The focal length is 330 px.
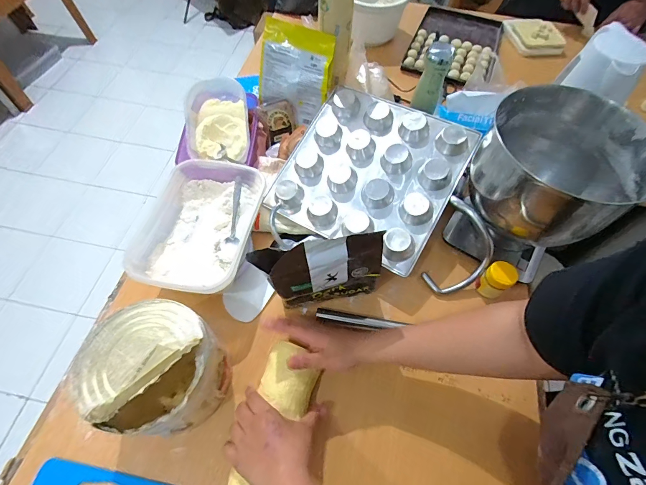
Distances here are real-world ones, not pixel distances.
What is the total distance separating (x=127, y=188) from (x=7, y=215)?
1.572 ft

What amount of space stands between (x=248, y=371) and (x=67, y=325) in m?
1.117

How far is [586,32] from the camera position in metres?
1.022

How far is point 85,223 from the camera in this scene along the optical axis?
1.439 meters

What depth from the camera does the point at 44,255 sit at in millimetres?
1360

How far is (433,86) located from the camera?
62.7 cm

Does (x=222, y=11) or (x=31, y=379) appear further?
(x=222, y=11)

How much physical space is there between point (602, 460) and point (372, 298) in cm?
37.1

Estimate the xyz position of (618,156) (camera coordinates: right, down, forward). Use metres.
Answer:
(0.471, -0.137, 0.528)

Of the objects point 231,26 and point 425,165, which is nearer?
point 425,165

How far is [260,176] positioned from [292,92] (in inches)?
8.43

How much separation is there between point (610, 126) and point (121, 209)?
1644 millimetres

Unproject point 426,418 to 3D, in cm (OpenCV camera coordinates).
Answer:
(15.2, 25.8, 48.6)

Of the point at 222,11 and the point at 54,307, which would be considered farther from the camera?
the point at 222,11

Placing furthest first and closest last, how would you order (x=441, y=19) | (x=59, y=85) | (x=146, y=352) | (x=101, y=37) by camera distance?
(x=101, y=37)
(x=59, y=85)
(x=441, y=19)
(x=146, y=352)

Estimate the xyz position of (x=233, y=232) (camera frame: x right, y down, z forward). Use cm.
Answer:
(-15.9, -1.7, 58.9)

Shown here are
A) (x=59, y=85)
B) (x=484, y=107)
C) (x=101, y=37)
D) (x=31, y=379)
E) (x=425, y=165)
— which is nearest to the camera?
(x=425, y=165)

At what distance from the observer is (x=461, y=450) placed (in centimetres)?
46.9

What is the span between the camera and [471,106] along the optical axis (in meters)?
0.654

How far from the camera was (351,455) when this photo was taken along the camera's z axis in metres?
0.464

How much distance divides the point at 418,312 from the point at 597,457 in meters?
0.342

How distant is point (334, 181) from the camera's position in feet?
1.954

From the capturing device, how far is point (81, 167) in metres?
1.532
